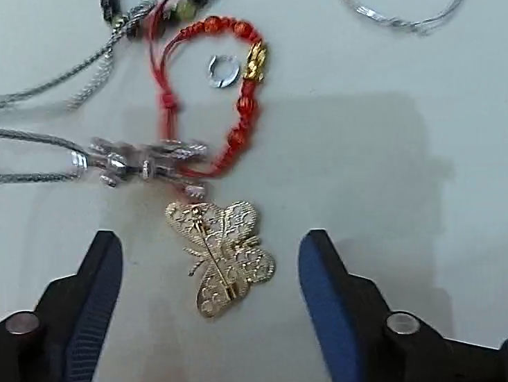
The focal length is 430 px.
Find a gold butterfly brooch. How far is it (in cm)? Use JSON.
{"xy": [224, 260], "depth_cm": 14.3}
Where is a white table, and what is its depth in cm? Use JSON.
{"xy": [442, 211], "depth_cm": 12.1}
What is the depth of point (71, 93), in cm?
18.3
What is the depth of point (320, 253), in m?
0.102
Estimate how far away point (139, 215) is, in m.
0.159
